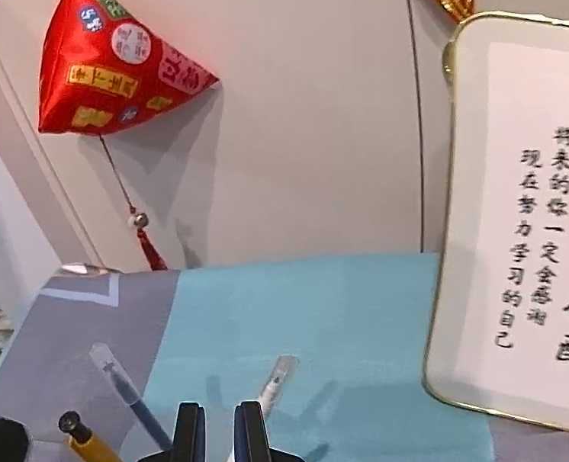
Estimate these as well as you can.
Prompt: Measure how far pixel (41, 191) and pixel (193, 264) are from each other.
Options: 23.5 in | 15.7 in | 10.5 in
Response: 10.5 in

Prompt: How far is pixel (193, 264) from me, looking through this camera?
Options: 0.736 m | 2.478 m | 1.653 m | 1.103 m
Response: 0.736 m

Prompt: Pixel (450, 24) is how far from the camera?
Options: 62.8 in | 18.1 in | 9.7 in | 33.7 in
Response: 18.1 in

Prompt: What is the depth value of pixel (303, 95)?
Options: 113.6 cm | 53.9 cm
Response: 53.9 cm

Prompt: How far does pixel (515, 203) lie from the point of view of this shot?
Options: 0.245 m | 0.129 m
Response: 0.245 m

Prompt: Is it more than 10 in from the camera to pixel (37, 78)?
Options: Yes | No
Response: Yes

